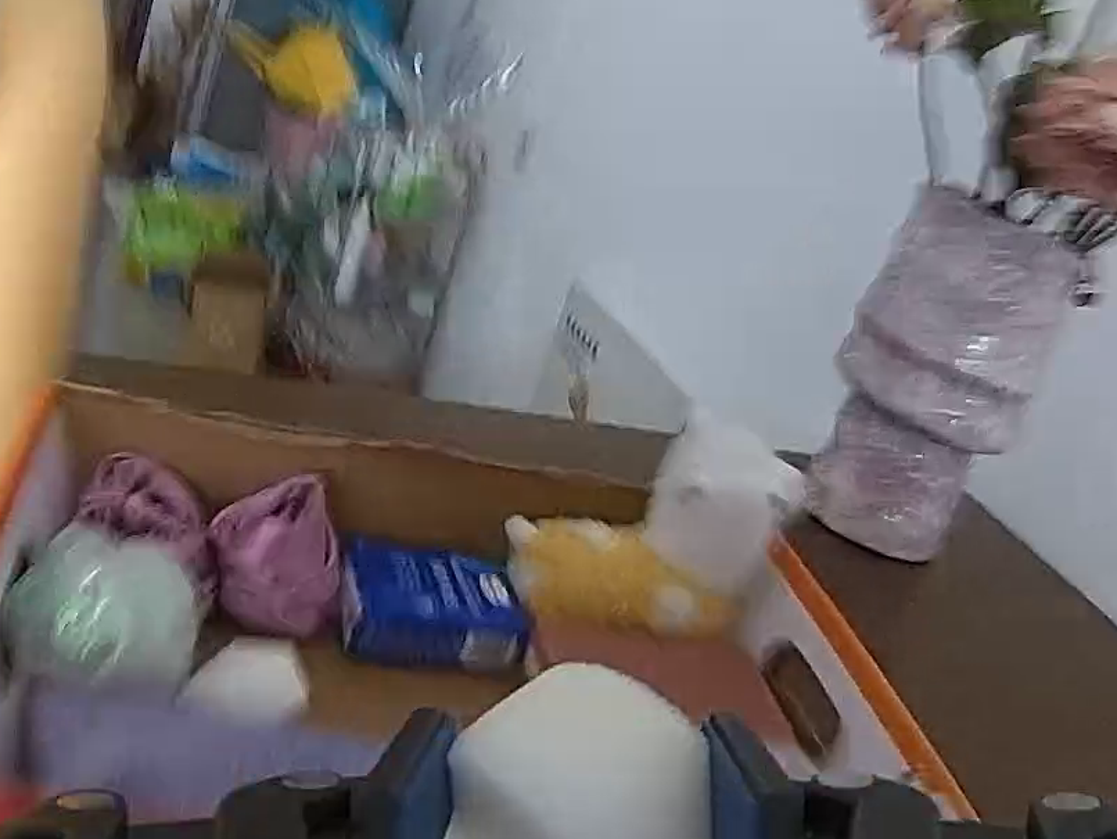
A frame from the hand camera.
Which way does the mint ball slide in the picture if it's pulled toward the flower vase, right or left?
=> right
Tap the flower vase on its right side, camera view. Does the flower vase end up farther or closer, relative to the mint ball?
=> closer
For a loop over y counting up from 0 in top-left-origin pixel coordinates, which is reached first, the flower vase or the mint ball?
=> the flower vase
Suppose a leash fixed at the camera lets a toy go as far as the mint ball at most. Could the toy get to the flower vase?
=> no
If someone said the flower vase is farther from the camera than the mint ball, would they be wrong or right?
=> right
